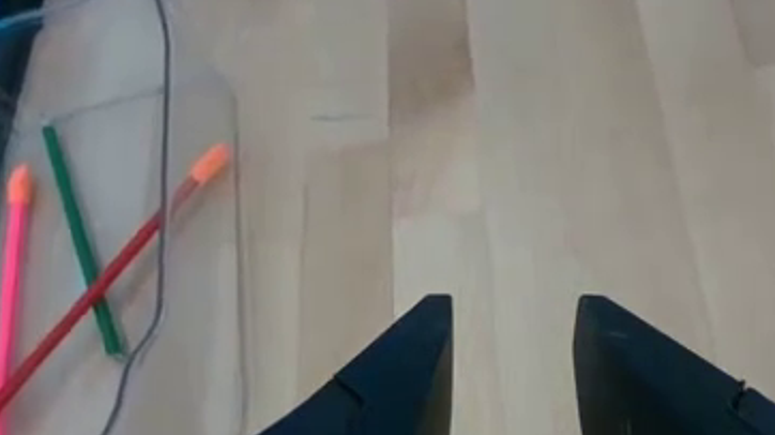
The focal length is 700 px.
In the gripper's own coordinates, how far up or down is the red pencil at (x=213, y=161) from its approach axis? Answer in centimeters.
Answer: Down: 4.8 cm.
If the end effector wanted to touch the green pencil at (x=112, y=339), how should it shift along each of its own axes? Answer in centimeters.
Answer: Left: 18.1 cm, down: 12.2 cm and forward: 20.4 cm.
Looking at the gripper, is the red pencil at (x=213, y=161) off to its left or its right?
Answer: Left.
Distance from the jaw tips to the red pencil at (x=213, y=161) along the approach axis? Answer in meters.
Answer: 0.265 m.
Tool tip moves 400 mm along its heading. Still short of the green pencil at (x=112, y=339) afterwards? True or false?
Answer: False.
